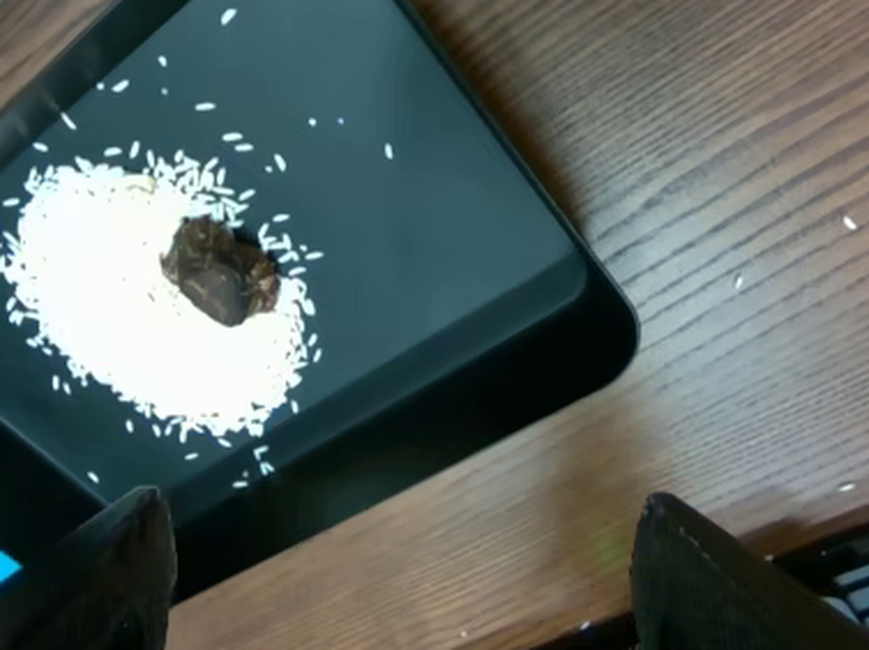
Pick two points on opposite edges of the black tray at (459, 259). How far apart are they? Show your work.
Physical span ≈ 19.7 cm
Opposite edges: (15, 102), (388, 495)
Span in pixels = √((388 − 15)² + (495 − 102)²) = 542 px
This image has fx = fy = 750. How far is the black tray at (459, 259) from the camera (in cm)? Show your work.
Distance = focal length × physical span ÷ span in pixels = 750 × 19.7 ÷ 542 = 27.3 cm
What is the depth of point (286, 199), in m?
0.267
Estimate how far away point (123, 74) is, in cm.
24.8
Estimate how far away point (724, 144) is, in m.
0.250
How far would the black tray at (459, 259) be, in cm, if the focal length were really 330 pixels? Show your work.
Distance = focal length × physical span ÷ span in pixels = 330 × 19.7 ÷ 542 = 12.0 cm
